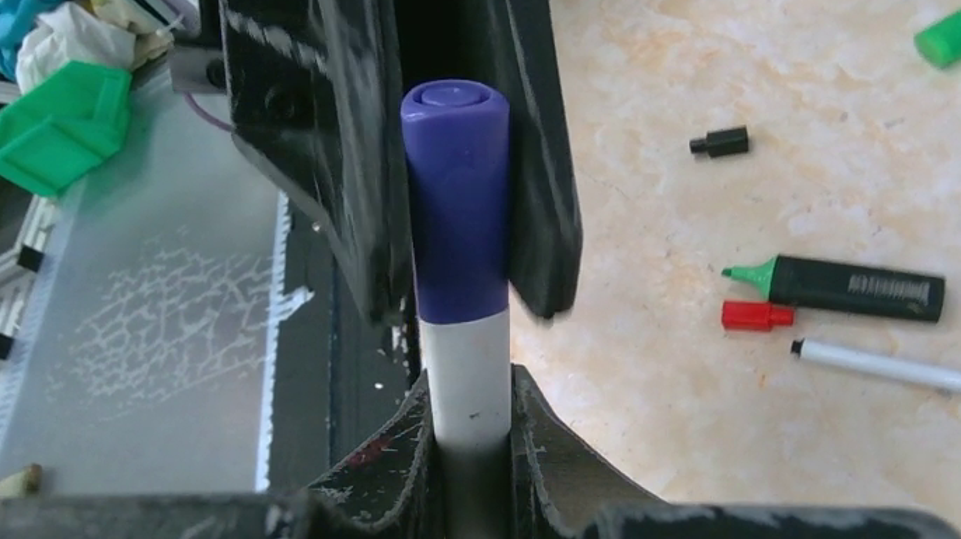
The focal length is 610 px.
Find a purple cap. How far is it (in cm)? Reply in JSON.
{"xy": [455, 114], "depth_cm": 7.0}
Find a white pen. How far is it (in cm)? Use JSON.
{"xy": [950, 380], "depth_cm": 26.0}
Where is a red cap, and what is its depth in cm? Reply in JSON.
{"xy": [744, 314], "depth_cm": 31.1}
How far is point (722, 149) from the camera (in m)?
0.36
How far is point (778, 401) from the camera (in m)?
0.29
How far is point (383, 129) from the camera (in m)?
0.07
